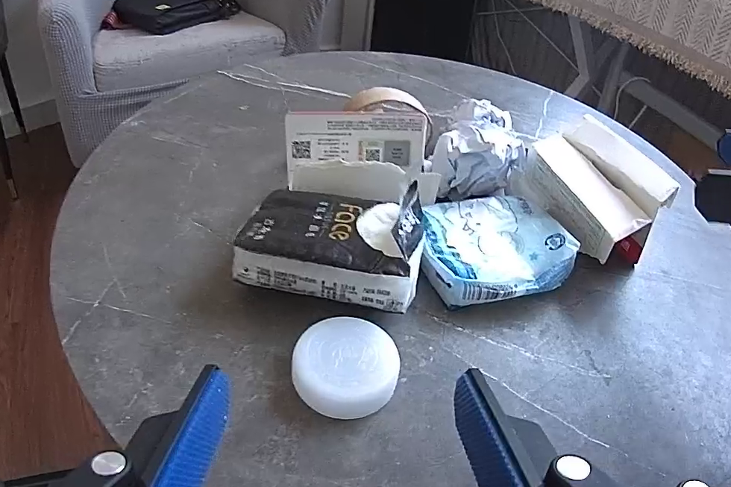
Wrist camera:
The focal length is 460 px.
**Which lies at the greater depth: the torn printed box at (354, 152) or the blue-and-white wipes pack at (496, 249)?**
The torn printed box.

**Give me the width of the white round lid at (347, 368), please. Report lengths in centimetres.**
3.9 cm.

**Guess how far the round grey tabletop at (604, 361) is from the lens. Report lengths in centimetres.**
17.8 cm.

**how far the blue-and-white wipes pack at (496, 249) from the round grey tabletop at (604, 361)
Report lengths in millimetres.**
75 mm.

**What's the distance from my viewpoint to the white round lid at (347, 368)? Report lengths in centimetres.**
15.9 cm.

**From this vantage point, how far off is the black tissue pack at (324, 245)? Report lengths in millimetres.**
179 mm.

